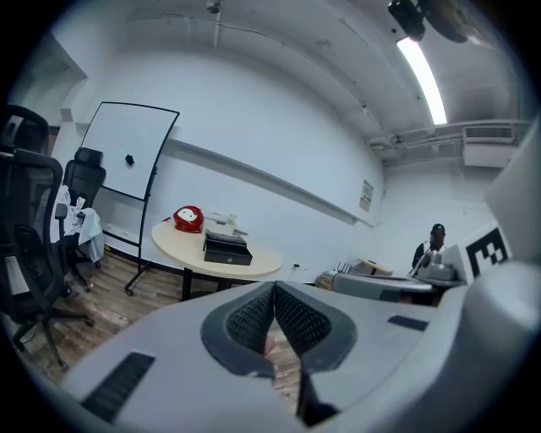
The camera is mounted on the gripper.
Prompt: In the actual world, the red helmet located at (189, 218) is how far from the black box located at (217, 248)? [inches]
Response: 14.9 in.

